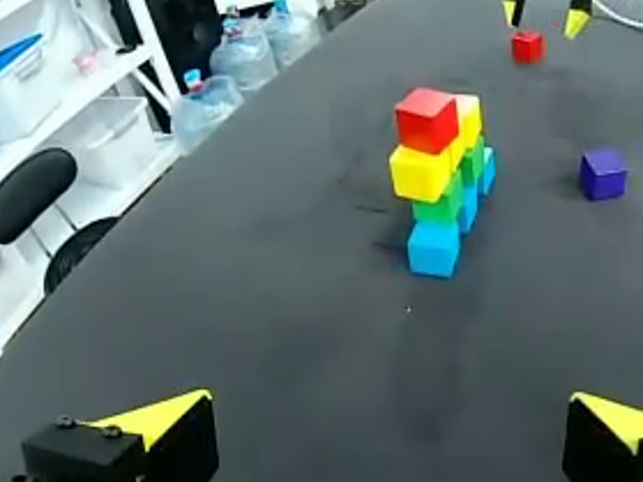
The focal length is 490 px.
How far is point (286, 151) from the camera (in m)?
0.52
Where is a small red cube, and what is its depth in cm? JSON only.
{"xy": [528, 44], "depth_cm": 56.4}
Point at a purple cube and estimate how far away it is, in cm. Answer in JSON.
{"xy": [604, 171], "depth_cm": 36.8}
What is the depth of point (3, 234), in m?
0.93
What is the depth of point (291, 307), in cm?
35.7
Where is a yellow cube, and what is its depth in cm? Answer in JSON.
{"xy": [420, 176], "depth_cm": 31.6}
